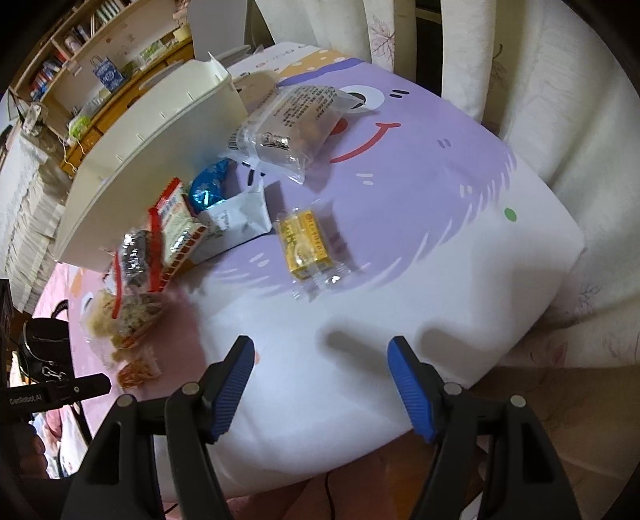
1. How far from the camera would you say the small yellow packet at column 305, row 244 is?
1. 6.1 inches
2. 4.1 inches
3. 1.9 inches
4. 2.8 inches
1
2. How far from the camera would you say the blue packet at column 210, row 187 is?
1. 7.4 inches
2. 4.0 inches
1
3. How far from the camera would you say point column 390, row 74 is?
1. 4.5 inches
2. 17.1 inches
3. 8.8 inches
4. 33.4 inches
3
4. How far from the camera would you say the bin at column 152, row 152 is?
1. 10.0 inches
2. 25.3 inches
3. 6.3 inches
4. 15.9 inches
3
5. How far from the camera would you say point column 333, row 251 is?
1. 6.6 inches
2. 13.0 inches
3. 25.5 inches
1
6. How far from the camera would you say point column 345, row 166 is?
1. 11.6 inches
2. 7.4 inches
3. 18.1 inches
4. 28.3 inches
2
